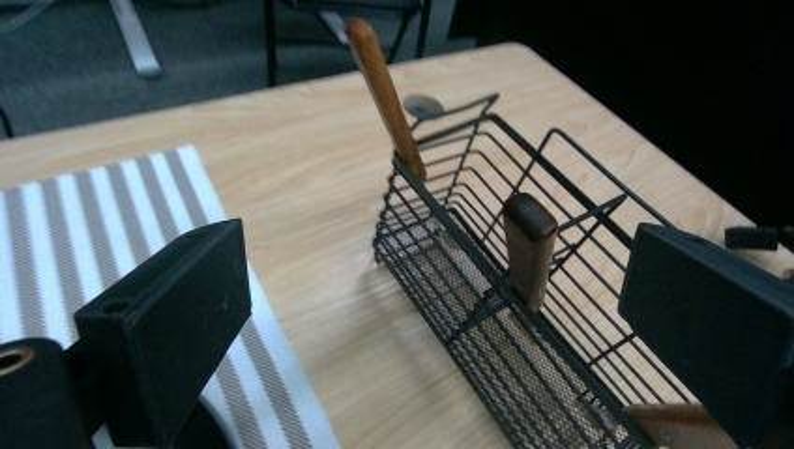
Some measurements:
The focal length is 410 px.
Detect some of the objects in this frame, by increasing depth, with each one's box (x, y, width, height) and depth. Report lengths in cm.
wooden handled utensil: [346, 19, 81, 161]; 17.1 cm
black wire basket: [373, 95, 322, 352]; 23.4 cm
gray striped placemat: [0, 146, 339, 303]; 29.3 cm

